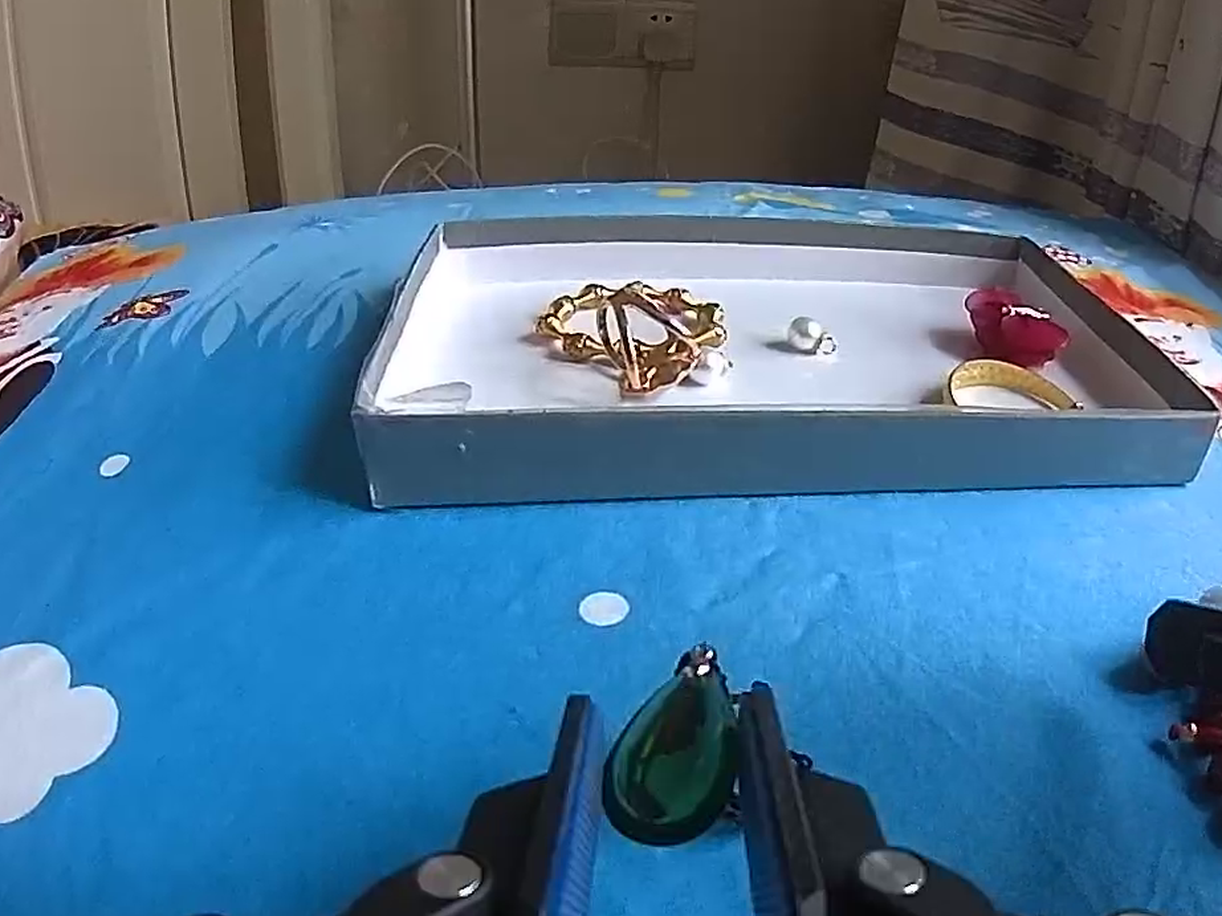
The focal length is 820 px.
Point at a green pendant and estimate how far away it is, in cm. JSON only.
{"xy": [671, 764], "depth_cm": 12.2}
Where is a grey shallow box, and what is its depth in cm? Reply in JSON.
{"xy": [464, 411], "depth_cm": 21.3}
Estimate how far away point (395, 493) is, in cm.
22.8
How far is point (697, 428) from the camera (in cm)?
22.5
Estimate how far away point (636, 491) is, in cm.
23.8
